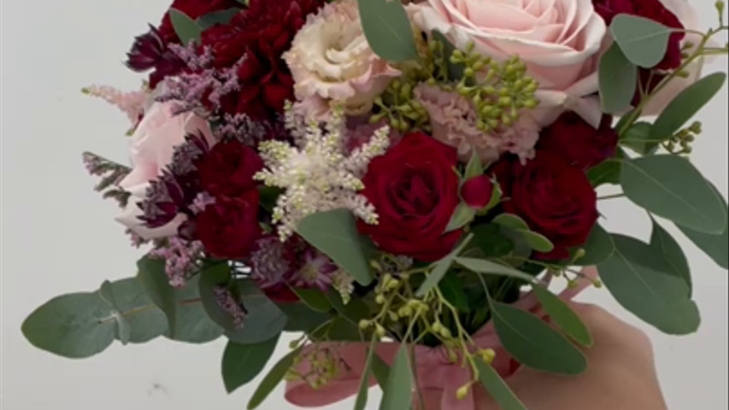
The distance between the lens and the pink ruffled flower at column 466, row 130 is 61 cm.
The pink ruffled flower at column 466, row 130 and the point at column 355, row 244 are 7 cm apart.
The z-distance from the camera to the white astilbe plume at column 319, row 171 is 59 cm.
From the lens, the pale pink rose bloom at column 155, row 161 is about 65 cm away.
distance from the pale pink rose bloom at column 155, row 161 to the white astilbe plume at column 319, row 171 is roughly 9 cm
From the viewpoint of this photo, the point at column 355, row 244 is 60 cm away.
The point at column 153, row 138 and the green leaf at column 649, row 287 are 22 cm apart.
